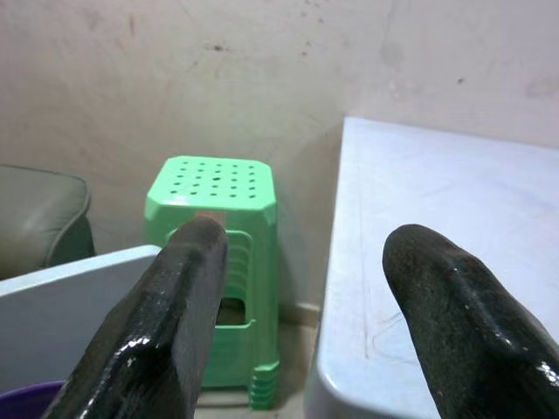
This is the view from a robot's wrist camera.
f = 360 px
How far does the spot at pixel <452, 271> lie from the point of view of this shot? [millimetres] 73 mm from the camera.
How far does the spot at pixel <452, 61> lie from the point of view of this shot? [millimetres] 846 mm from the camera.
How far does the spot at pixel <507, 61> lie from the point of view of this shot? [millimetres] 846 mm from the camera.
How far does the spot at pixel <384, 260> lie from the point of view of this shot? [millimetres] 107 mm from the camera.
